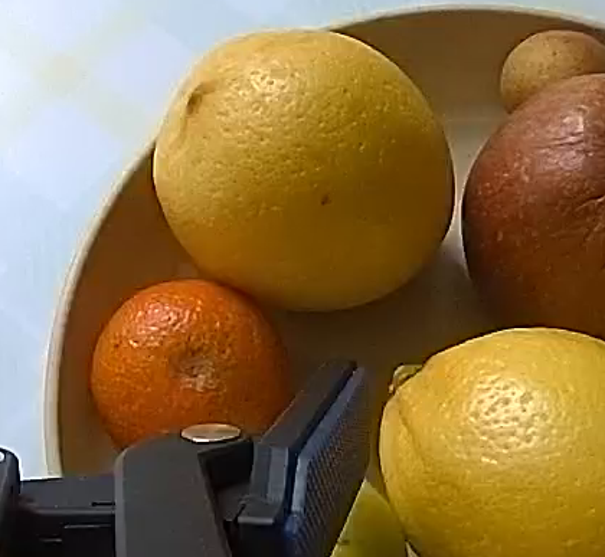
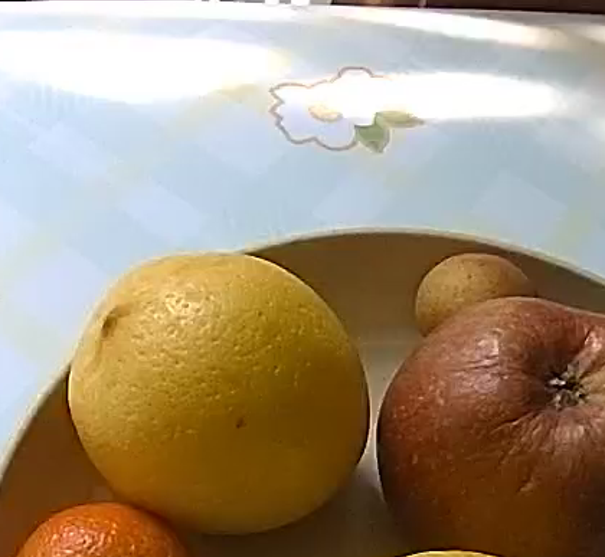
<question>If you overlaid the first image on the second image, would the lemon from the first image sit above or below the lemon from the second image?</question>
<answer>Above</answer>
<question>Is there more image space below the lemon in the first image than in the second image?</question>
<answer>Yes</answer>
